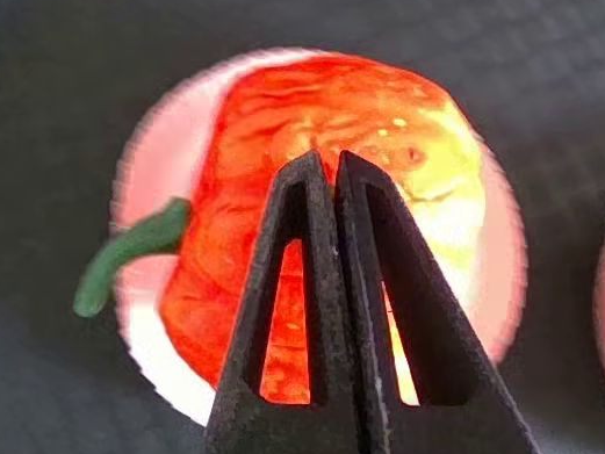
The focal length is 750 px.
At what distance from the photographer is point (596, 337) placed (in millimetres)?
222

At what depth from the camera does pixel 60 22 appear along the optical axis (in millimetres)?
210

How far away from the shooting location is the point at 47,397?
0.196 meters

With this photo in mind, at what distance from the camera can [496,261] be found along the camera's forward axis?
20.3 cm

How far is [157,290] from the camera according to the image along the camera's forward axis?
7.61 inches

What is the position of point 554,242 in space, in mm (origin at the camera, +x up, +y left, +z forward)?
(-4, -74, 224)

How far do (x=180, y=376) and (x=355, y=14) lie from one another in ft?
0.385

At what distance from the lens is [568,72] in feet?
0.764

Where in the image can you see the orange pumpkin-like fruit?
(239,210)

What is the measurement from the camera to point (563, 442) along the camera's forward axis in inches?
8.50

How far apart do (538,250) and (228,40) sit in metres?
0.110

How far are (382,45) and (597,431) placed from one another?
5.02 inches

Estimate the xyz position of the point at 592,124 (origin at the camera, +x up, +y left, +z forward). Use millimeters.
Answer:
(31, -89, 232)

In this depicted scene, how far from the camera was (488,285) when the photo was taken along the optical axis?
201mm

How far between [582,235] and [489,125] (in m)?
0.042
